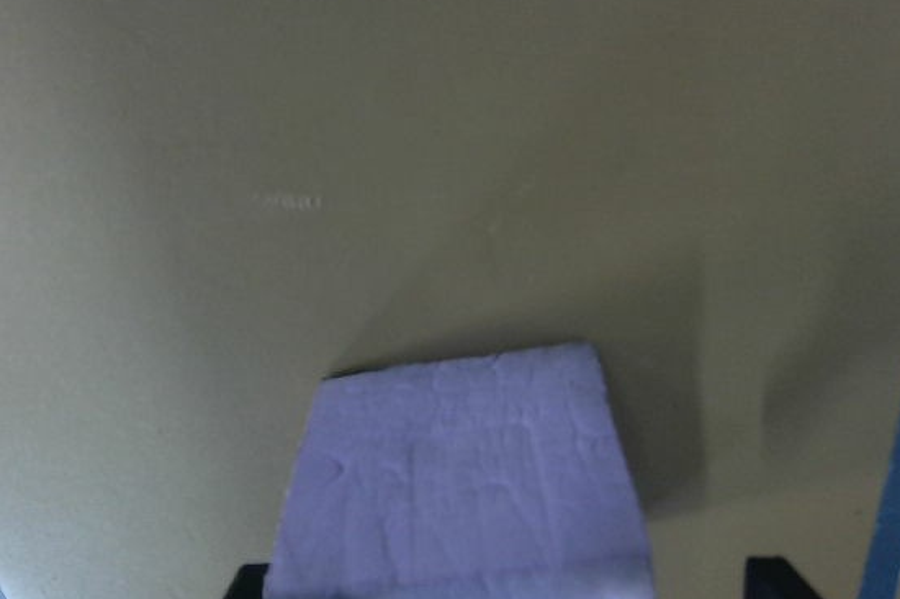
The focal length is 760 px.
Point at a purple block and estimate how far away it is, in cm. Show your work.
Pixel: (463, 552)
Edges: (282, 523), (642, 518)
Size in the image = √((642 − 282)² + (523 − 518)²) = 360 px
Real size ≈ 6.0 cm
Distance = focal length × real size / size in the image = 760 × 6.0 / 360 = 12.7 cm
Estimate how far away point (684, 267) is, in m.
0.154
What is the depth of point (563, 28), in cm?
13.2
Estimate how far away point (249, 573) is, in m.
0.138
